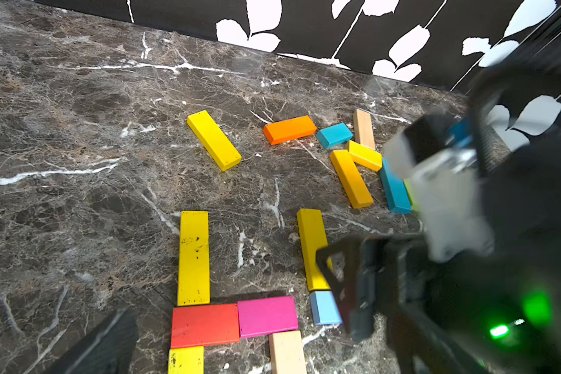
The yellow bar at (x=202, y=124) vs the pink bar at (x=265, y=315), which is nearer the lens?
pink bar
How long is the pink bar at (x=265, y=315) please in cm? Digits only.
5.9
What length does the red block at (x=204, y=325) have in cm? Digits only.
5.9
